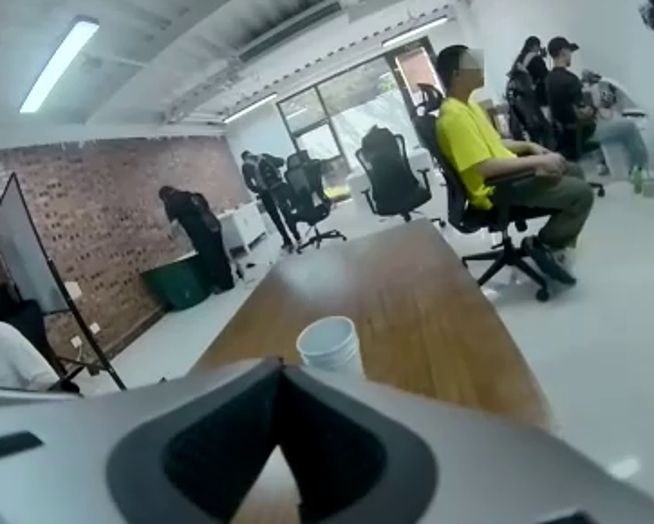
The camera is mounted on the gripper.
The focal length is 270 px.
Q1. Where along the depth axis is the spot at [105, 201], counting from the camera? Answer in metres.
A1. 2.544 metres

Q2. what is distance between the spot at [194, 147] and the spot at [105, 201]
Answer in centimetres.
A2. 229.3 centimetres

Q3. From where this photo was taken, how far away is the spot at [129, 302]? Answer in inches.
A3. 105.4 inches

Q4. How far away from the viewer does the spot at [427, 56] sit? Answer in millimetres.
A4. 4395 millimetres

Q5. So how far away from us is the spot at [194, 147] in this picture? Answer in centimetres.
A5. 432.0 centimetres

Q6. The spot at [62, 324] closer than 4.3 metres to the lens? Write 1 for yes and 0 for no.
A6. 1

